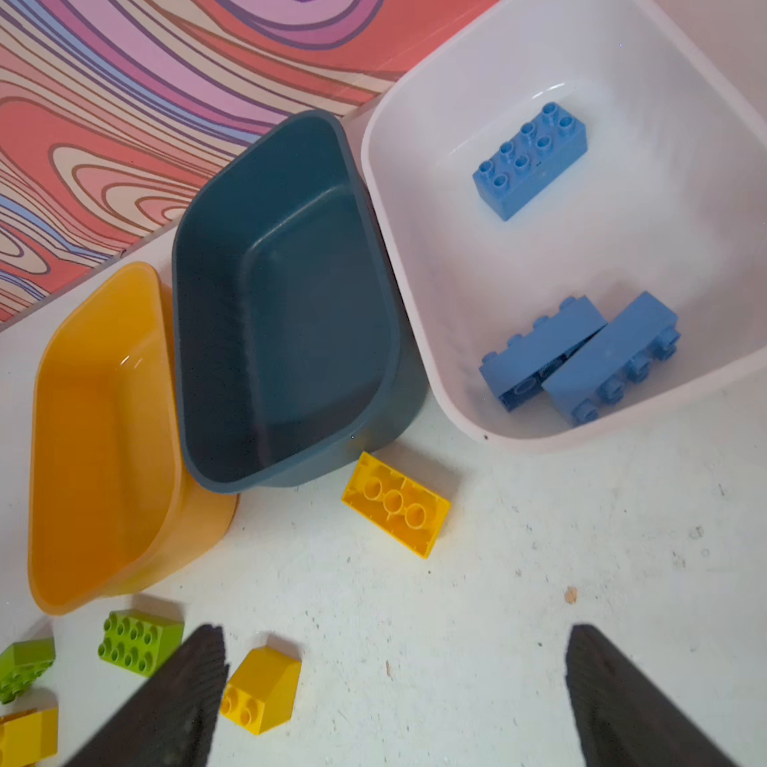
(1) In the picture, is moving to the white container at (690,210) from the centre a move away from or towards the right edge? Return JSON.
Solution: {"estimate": "towards"}
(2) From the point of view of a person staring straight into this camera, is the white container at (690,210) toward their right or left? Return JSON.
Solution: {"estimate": "left"}
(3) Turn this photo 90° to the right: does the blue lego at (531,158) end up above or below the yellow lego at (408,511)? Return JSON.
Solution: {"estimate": "below"}
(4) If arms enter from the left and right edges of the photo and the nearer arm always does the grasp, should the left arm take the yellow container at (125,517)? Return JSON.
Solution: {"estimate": "yes"}
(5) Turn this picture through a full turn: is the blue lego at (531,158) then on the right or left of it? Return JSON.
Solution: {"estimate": "right"}
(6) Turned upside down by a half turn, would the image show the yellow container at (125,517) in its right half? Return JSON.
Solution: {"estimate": "yes"}
